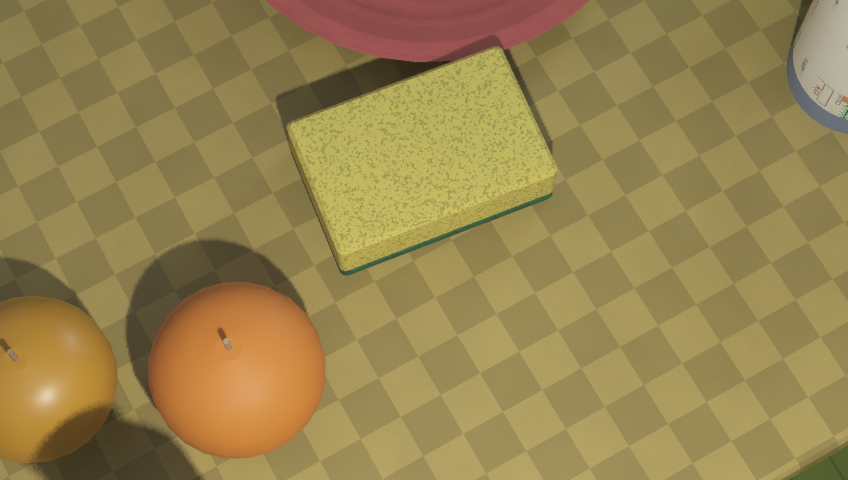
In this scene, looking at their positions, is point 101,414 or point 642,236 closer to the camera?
point 101,414

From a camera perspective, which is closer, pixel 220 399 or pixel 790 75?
pixel 220 399

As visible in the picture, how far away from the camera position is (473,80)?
2.496 feet

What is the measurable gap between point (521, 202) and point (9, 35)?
0.259 m

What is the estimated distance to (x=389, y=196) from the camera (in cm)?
74.2

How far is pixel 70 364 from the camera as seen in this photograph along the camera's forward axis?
688mm

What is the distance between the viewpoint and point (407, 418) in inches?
29.22

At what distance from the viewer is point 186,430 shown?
690mm

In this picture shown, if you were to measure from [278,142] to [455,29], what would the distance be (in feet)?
0.324

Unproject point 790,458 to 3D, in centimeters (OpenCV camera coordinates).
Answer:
(16.1, 9.6, 73.7)

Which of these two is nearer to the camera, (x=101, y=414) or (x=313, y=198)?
(x=101, y=414)

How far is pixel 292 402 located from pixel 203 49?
0.659 ft

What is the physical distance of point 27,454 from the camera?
0.695 metres

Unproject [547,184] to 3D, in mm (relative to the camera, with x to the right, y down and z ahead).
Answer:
(56, -25, 756)

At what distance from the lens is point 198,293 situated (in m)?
0.706

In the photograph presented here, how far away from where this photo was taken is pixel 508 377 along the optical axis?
748 millimetres

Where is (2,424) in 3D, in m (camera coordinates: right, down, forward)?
(-0.172, 0.075, 0.683)

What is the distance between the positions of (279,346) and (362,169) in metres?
0.101

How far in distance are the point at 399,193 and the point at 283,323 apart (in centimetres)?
8.8

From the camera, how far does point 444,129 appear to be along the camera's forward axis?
75.3cm

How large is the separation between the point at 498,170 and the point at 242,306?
0.135 metres
